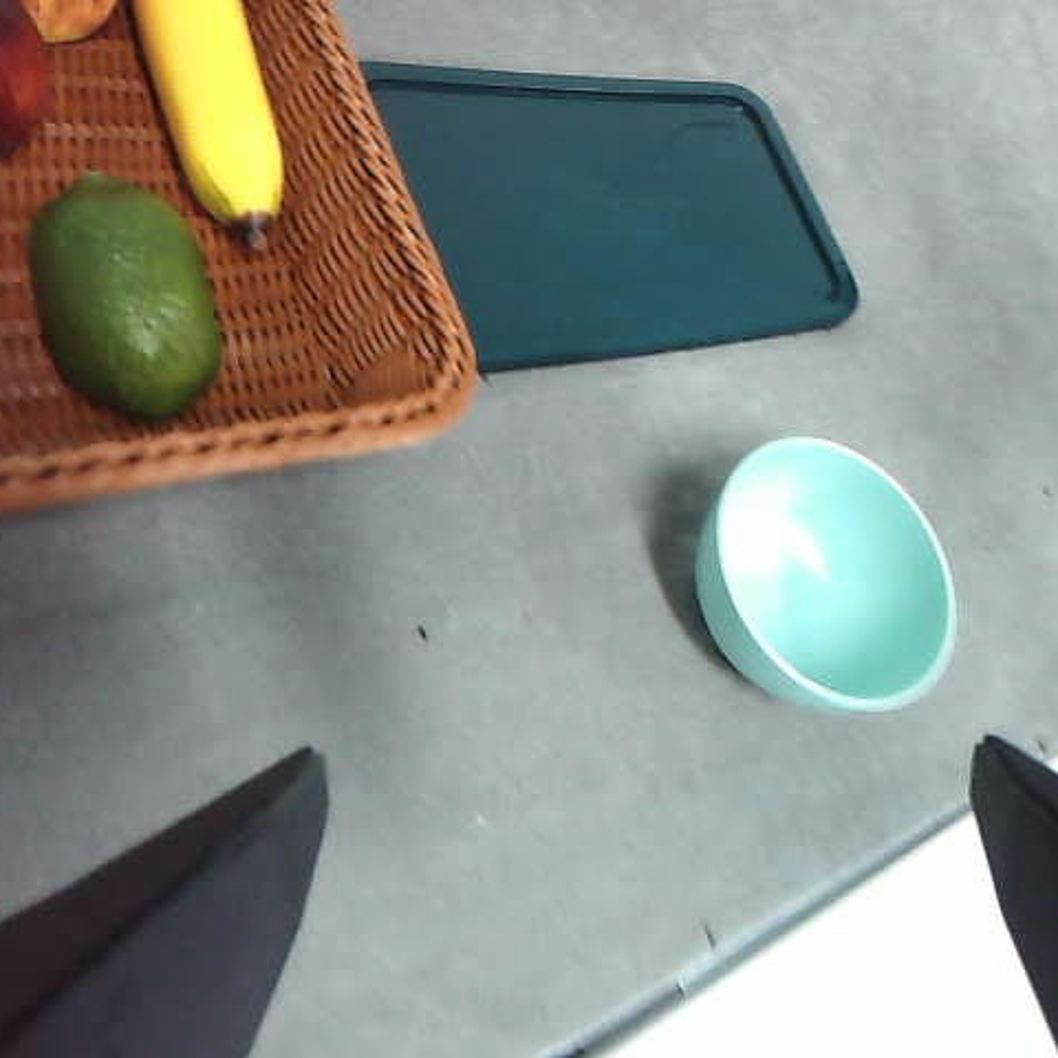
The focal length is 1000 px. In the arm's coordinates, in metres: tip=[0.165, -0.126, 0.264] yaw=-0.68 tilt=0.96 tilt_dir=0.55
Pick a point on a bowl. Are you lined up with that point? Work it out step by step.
Bowl: pixel (825, 589)
Where the gripper would land if it went straight down: (319, 981)
Gap right in the image ≈ 0.204 m
Gap up in the image ≈ 0.178 m
Image right, in the arm's axes = (cos(yaw), sin(yaw)) = (cos(-0.68), sin(-0.68)) = (0.778, -0.629)
Image up, in the arm's axes = (-sin(yaw), cos(yaw)) = (0.629, 0.778)
Move = gap right × image right + gap up × image up = 0.204 × (0.778, -0.629) + 0.178 × (0.629, 0.778) = (0.271, 0.010) m
New position = tip + move = (0.165, -0.126) + (0.271, 0.010) = (0.436, -0.116) m
Length of the move = √(0.271² + 0.010²) = 0.271 m
Lined up (within 0.02 m)? 0.271 ≥ 0.02, so no
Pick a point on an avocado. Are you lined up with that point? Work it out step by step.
Avocado: pixel (131, 329)
Where the gripper would land if it went straight down: (319, 981)
Gap right in the image ≈ -0.097 m
Gap up in the image ≈ 0.177 m
Image right, in the arm's axes = (cos(yaw), sin(yaw)) = (cos(-0.68), sin(-0.68)) = (0.778, -0.629)
Image up, in the arm's axes = (-sin(yaw), cos(yaw)) = (0.629, 0.778)
Move = gap right × image right + gap up × image up = -0.097 × (0.778, -0.629) + 0.177 × (0.629, 0.778) = (0.036, 0.199) m
New position = tip + move = (0.165, -0.126) + (0.036, 0.199) = (0.201, 0.073) m
Length of the move = √(0.036² + 0.199²) = 0.202 m
Lined up (within 0.02 m)? 0.202 ≥ 0.02, so no
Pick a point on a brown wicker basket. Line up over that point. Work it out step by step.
Brown wicker basket: pixel (351, 353)
Where the gripper would land if it went straight down: (319, 981)
Gap right in the image ≈ -0.029 m, ignoring height (the point only appears right of the landing spot because of the viewpoint)
Gap up in the image ≈ 0.217 m
Image right, in the arm's axes = (cos(yaw), sin(yaw)) = (cos(-0.68), sin(-0.68)) = (0.778, -0.629)
Image up, in the arm's axes = (-sin(yaw), cos(yaw)) = (0.629, 0.778)
Move = gap right × image right + gap up × image up = -0.029 × (0.778, -0.629) + 0.217 × (0.629, 0.778) = (0.114, 0.187) m
New position = tip + move = (0.165, -0.126) + (0.114, 0.187) = (0.279, 0.061) m
Length of the move = √(0.114² + 0.187²) = 0.219 m
Lined up before moving (within 0.02 m)? 0.219 ≥ 0.02, so no
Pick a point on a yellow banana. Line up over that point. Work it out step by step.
Yellow banana: pixel (199, 49)
Where the gripper would land if it went straight down: (319, 981)
Gap right in the image ≈ -0.104 m
Gap up in the image ≈ 0.307 m
Image right, in the arm's axes = (cos(yaw), sin(yaw)) = (cos(-0.68), sin(-0.68)) = (0.778, -0.629)
Image up, in the arm's axes = (-sin(yaw), cos(yaw)) = (0.629, 0.778)
Move = gap right × image right + gap up × image up = -0.104 × (0.778, -0.629) + 0.307 × (0.629, 0.778) = (0.112, 0.304) m
New position = tip + move = (0.165, -0.126) + (0.112, 0.304) = (0.277, 0.178) m
Length of the move = √(0.112² + 0.304²) = 0.324 m
Lined up before moving (within 0.02 m)? 0.324 ≥ 0.02, so no
